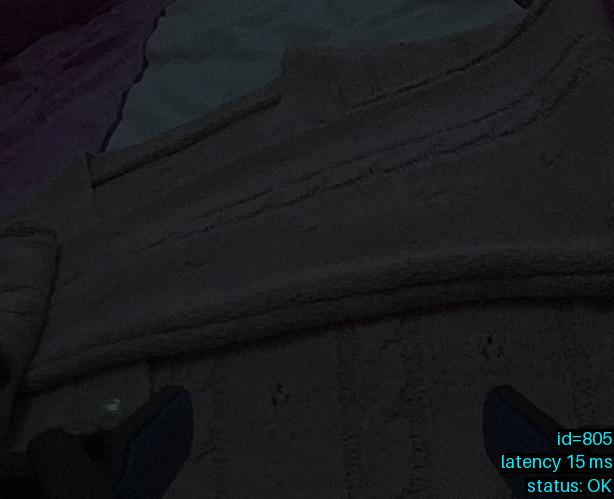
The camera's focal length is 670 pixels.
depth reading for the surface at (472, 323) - 20 centimetres
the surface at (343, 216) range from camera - 26 centimetres
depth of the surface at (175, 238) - 30 centimetres
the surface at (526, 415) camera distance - 11 centimetres
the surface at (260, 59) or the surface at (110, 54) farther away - the surface at (110, 54)
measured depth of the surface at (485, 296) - 20 centimetres
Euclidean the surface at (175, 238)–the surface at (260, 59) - 19 centimetres
